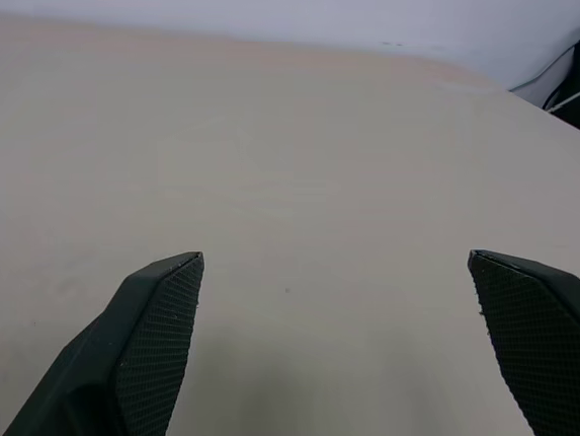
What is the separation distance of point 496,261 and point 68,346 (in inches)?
3.48

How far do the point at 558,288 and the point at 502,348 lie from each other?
0.077 feet

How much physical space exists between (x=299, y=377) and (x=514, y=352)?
0.074m

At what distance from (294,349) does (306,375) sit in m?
0.011

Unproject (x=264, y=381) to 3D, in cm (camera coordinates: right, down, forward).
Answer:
(-0.8, 5.5, 13.4)

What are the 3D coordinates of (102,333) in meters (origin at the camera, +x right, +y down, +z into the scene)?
(-0.030, 0.019, 0.065)

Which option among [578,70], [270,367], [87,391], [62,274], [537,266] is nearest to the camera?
[87,391]

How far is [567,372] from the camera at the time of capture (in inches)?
2.66

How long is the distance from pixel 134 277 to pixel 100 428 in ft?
0.093

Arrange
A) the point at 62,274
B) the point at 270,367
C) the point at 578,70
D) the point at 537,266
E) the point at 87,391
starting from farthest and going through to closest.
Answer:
the point at 578,70 → the point at 62,274 → the point at 270,367 → the point at 537,266 → the point at 87,391

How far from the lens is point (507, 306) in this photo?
0.087m

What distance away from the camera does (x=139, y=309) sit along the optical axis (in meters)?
0.069

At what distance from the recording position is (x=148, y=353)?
0.069 m

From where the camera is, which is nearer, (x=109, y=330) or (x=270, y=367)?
(x=109, y=330)

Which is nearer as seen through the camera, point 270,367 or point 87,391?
point 87,391

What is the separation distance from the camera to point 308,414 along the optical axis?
0.127m

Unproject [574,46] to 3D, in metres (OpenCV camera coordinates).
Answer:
(0.656, -0.396, 0.912)

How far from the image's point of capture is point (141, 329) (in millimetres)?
67

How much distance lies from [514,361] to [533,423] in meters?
0.012

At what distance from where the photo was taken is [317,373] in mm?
139

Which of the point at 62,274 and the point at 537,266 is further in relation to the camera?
the point at 62,274

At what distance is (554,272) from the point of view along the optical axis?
0.257ft

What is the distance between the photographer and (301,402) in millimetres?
131
